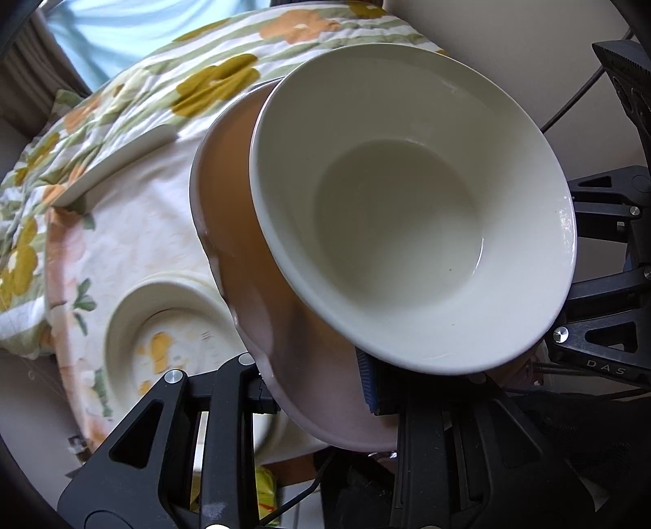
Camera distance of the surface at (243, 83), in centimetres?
54.2 cm, roughly.

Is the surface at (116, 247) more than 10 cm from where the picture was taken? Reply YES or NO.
YES

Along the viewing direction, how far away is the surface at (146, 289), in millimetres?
Around 176 mm.

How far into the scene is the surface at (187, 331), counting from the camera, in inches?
Roughly 7.6 in.

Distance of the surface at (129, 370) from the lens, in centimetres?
Close to 17.4 cm.

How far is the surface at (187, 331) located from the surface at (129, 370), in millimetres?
approx 94 mm

